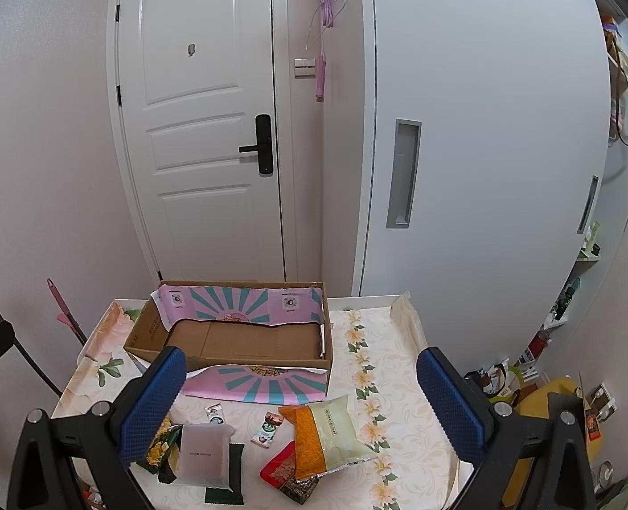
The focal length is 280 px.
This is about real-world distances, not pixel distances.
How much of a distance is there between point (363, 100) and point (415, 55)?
0.125m

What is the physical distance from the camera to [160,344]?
42.2 cm

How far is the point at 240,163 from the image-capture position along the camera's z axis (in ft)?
3.816

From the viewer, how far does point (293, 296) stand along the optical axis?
0.474 m

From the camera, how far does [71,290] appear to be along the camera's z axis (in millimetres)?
758

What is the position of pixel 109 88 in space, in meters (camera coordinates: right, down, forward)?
(-0.951, -0.823, 0.843)

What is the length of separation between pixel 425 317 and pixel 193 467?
1.958 ft

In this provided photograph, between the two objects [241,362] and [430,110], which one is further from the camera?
[430,110]

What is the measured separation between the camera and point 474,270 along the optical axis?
1.879 ft

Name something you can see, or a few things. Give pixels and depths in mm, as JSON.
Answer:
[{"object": "floral-cloth table", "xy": [406, 418], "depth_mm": 342}, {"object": "yellow-and-pale bag", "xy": [328, 431], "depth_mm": 288}, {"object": "frosted pouch", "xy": [205, 453], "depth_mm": 254}, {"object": "open cardboard box", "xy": [233, 337], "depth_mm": 479}]

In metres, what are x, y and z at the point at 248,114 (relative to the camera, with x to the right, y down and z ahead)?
(-0.272, -0.612, 1.048)

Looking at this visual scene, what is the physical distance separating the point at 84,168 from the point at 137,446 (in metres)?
1.267

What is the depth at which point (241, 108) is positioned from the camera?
1.029 metres

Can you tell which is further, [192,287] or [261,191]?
[261,191]

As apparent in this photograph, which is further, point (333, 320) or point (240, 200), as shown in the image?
point (240, 200)

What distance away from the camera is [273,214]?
51.41 inches

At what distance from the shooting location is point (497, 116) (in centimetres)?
38.2

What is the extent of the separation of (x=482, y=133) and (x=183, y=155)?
118.3cm
